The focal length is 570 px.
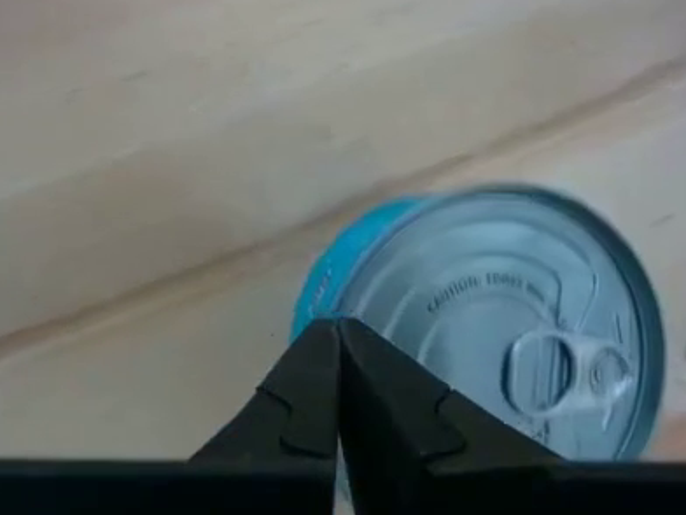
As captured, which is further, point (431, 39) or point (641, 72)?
point (641, 72)

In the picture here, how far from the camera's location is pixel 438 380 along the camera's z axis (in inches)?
3.16

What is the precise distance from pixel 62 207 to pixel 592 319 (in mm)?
126

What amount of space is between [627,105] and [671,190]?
0.030 metres

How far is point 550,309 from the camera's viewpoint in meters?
0.131

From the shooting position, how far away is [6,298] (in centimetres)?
12.7

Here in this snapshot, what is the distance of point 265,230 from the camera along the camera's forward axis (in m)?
0.144

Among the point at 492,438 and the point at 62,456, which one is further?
the point at 62,456

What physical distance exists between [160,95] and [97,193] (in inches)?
1.12

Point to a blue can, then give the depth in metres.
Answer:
[489, 340], 0.128 metres

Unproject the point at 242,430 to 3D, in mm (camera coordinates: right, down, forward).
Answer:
(-12, 19, 64)

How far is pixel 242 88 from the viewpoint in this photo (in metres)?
0.140

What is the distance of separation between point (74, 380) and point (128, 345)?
0.051 ft

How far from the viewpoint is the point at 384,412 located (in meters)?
0.073

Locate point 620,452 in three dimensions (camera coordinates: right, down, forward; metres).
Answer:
(0.063, 0.045, 0.139)

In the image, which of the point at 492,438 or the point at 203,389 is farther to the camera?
the point at 203,389

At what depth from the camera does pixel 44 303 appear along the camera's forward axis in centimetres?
13.0

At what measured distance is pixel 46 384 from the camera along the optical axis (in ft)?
0.432
